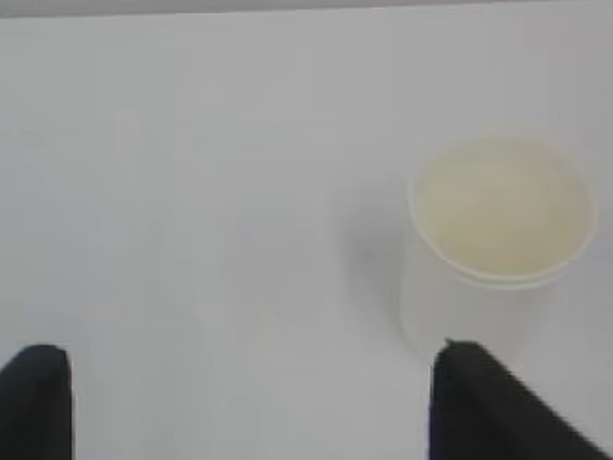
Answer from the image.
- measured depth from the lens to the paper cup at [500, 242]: 0.379 meters
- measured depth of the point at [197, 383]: 0.397 meters
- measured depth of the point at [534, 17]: 0.571 meters
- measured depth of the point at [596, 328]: 0.431 meters
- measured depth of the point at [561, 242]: 0.360 meters
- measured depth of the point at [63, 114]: 0.491 meters
